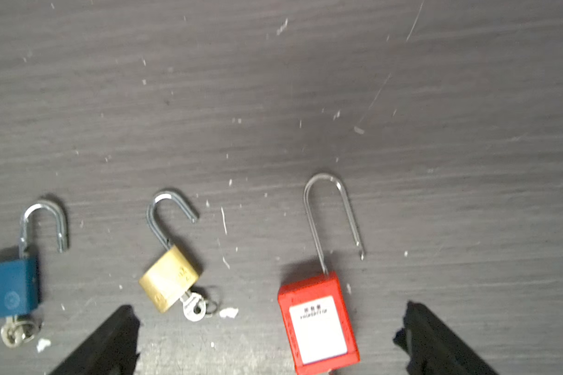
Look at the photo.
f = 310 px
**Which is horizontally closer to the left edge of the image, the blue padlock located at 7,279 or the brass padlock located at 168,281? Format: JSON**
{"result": "the blue padlock"}

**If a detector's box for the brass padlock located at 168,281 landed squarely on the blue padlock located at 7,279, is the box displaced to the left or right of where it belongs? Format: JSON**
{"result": "left"}

